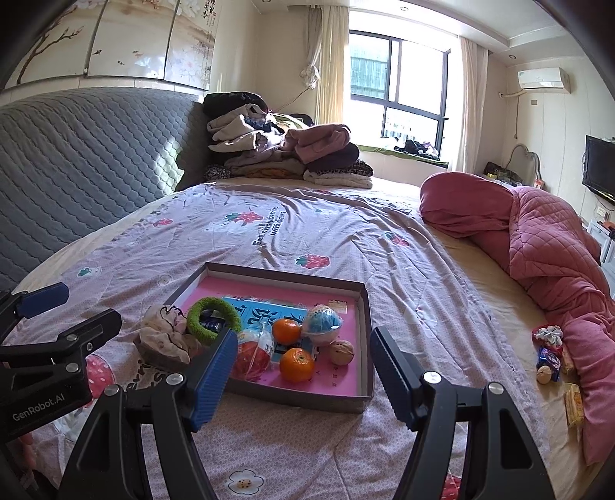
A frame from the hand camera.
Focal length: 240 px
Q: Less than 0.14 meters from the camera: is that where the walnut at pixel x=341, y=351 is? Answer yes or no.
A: No
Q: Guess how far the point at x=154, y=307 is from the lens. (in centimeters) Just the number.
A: 26.6
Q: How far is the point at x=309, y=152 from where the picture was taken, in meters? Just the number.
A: 1.145
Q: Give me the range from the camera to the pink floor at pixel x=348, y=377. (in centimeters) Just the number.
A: 26.4
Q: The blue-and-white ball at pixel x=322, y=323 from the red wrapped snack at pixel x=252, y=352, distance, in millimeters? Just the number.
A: 90
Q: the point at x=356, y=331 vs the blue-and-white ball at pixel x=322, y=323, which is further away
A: point at x=356, y=331
